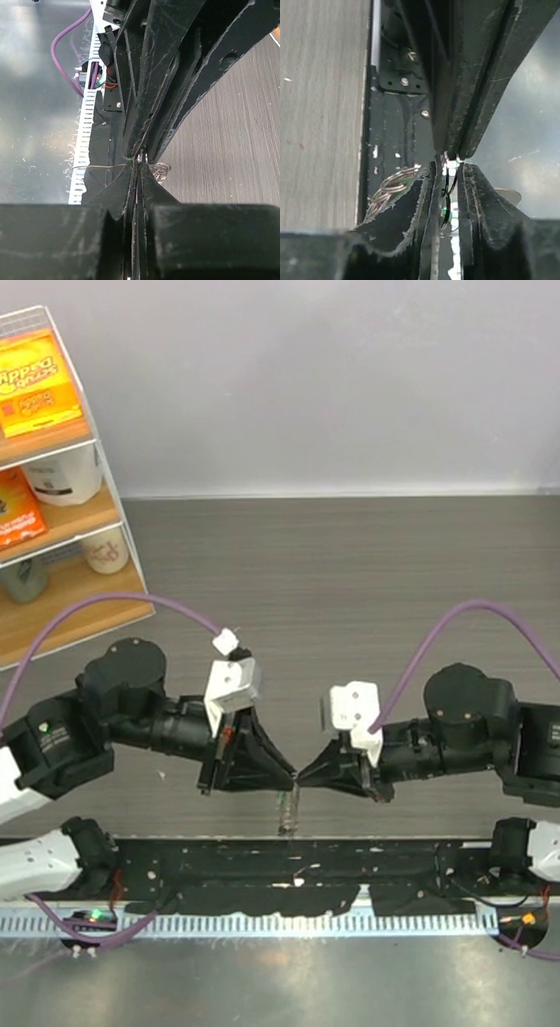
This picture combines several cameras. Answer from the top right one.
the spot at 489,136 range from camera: 517 mm
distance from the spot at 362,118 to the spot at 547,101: 303 mm
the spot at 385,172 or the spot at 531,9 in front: the spot at 531,9
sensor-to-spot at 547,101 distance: 573 mm
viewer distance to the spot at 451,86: 131 mm
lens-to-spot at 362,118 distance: 481 mm
